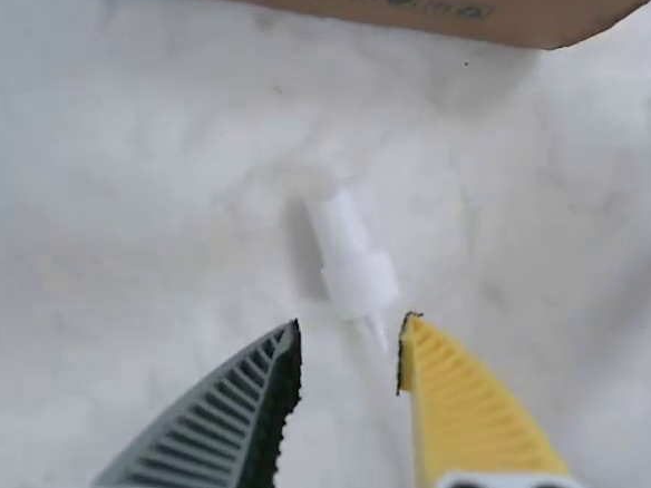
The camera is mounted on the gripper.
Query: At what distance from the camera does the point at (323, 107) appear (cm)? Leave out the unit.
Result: 17.4
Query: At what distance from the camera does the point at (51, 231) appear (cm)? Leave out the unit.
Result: 16.5
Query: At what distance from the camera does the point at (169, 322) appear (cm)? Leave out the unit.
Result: 17.1
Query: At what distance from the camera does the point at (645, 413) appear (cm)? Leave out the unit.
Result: 19.4
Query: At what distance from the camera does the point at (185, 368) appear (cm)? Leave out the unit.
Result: 17.2
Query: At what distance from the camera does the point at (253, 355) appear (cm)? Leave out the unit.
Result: 11.2
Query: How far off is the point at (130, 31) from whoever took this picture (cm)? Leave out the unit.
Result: 16.7
